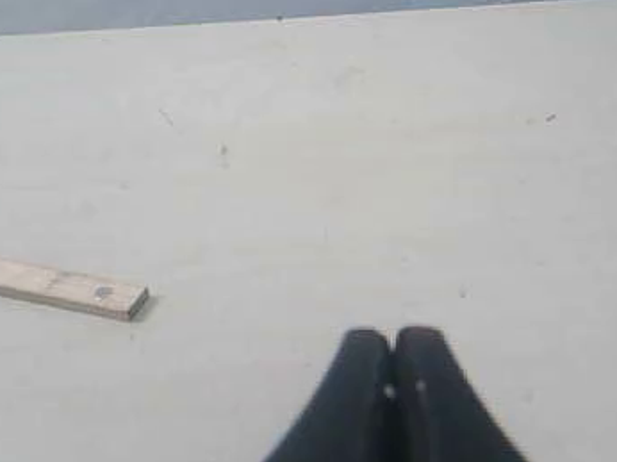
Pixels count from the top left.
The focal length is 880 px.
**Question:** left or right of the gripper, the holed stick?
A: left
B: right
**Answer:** A: left

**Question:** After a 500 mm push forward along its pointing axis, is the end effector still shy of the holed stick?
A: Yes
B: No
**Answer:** B: No

